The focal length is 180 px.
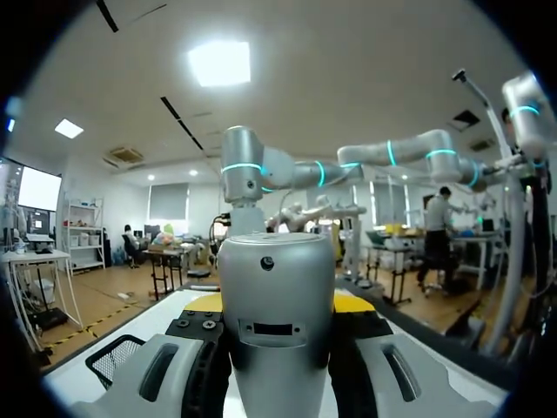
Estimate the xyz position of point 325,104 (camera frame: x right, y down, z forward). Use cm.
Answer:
(59.6, -153.2, 216.2)

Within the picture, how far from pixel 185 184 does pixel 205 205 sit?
876mm

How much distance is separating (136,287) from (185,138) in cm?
277.5

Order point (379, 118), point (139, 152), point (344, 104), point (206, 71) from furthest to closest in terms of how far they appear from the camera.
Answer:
point (139, 152), point (379, 118), point (344, 104), point (206, 71)

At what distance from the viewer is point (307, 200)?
5.112 meters

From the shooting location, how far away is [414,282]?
7.762 feet

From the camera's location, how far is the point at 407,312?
1.506m

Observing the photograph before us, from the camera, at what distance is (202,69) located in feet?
4.242

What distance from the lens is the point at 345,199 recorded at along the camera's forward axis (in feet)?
16.751

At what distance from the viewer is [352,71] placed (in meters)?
1.479

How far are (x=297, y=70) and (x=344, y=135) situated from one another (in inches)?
69.23

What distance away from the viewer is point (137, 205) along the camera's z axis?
13.893 ft

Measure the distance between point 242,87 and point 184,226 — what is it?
3.972m

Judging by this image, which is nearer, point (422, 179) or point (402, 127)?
point (402, 127)

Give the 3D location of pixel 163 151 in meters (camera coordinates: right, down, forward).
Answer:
(-2.503, -1.346, 3.112)

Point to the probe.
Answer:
[274, 304]

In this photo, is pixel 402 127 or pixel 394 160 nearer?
pixel 394 160

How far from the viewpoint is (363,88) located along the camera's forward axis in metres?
1.730
